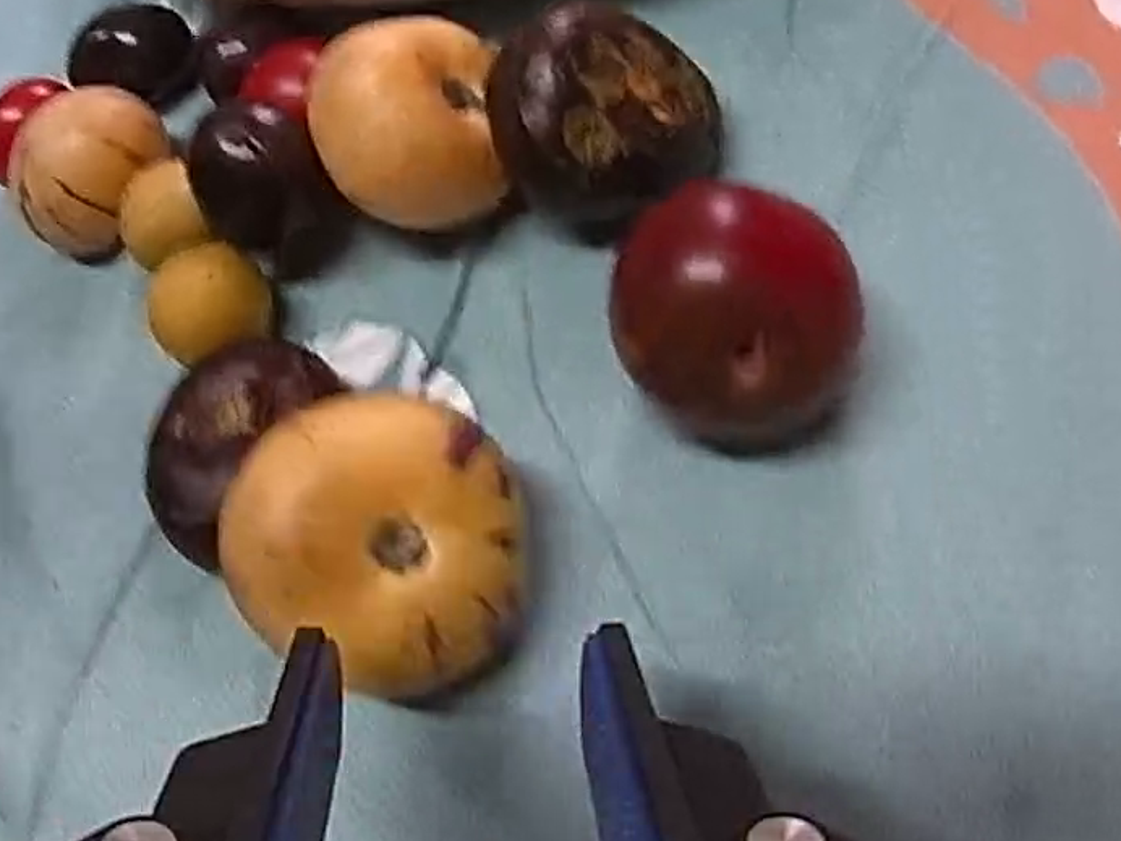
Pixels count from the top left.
Operator: To push the tan round fruit at pixel (375, 512) off the nearer of the photo's left and right edges, which side of it do I poke, right or left? Format: JSON
Robot: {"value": "right"}
Operator: After exchanging the two side halves of this picture, would the left half contain the tan round fruit at pixel (375, 512)? Format: JSON
Robot: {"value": "no"}
